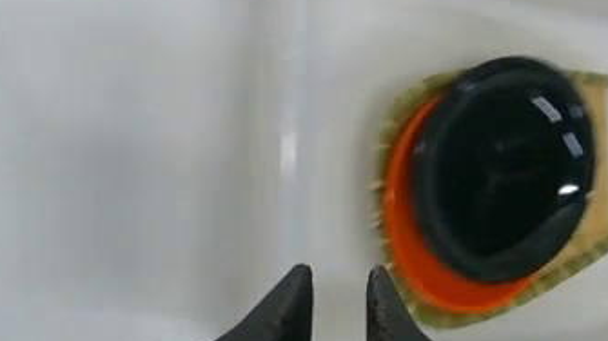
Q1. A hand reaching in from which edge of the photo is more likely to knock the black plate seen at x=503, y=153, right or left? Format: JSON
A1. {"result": "right"}

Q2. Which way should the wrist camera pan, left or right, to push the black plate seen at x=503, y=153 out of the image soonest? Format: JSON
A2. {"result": "left"}

